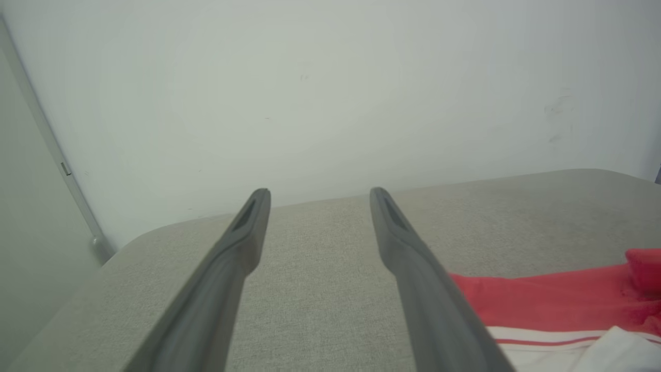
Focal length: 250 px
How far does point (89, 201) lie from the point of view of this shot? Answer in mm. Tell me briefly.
Looking through the camera, point (89, 201) is about 692 mm away.
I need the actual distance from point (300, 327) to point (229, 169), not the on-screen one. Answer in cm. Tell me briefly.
The estimated distance from point (229, 169) to point (300, 327) is 53.1 cm.
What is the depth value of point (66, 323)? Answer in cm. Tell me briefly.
From the viewpoint of this photo, point (66, 323) is 30.1 cm away.
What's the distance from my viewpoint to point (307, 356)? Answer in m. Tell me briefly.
In this image, the depth of point (307, 356) is roughly 0.233 m.
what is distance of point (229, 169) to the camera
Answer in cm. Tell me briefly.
Measured from the camera, point (229, 169) is 69.5 cm away.
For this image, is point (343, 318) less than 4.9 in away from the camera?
no
